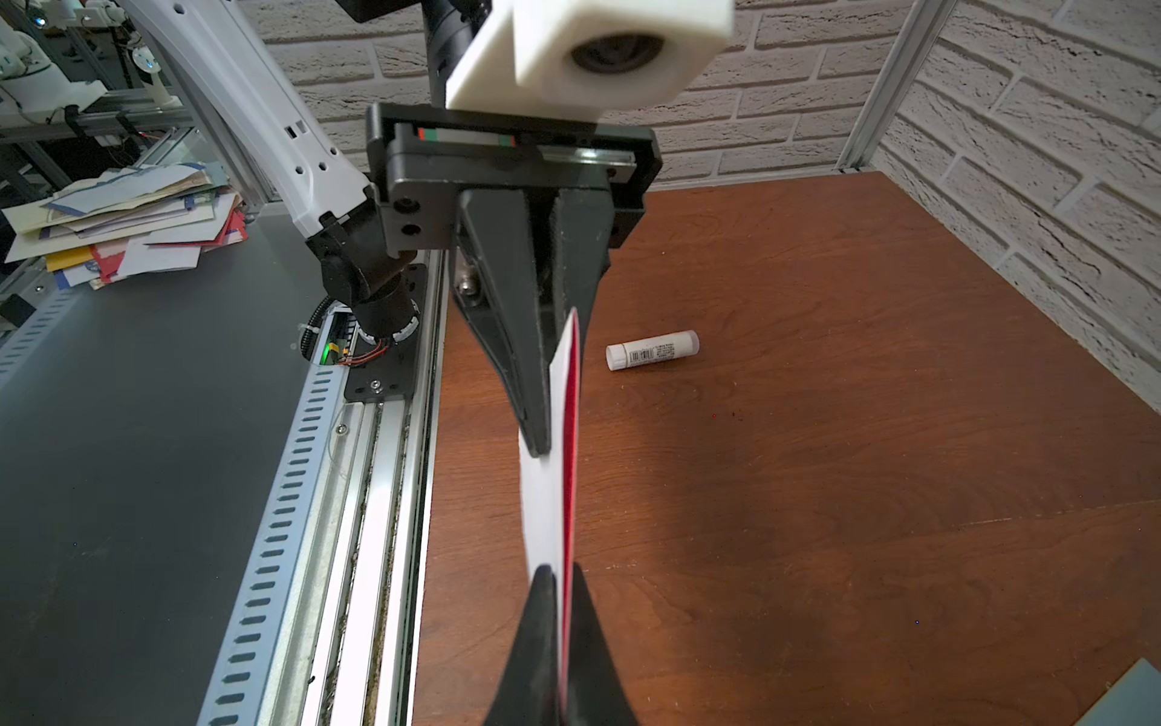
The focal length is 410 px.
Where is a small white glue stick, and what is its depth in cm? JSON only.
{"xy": [652, 349], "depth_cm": 42.9}
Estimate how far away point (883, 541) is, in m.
0.331
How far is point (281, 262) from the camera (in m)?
0.561
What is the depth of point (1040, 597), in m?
0.305
